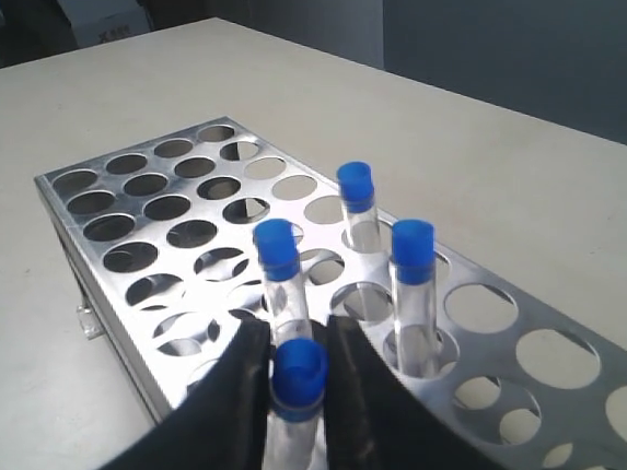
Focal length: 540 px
For a robot that picked up the white box seen at column 102, row 10, which way would it carry it to reach the blue-capped tube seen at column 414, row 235, left or right in the frame? Right
which direction in depth does the white box seen at column 102, row 10 travel to get to the blue-capped tube: farther from the camera or closer to it? Closer
Moving the white box seen at column 102, row 10 toward the blue-capped tube: up or down, as seen in the picture? Down
